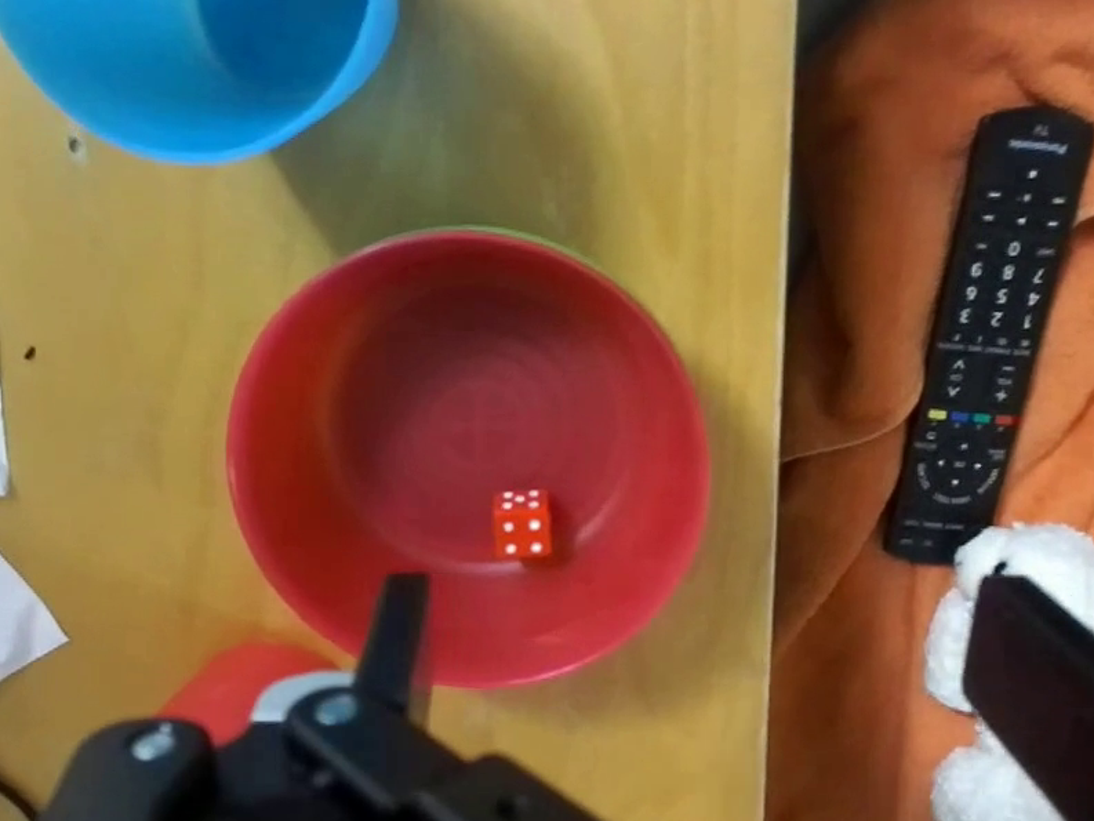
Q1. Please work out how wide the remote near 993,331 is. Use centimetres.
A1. 5.2 cm

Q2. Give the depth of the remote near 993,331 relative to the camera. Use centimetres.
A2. 46.5 cm

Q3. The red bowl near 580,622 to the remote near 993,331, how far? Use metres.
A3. 0.299 m

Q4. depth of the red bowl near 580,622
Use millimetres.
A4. 276 mm

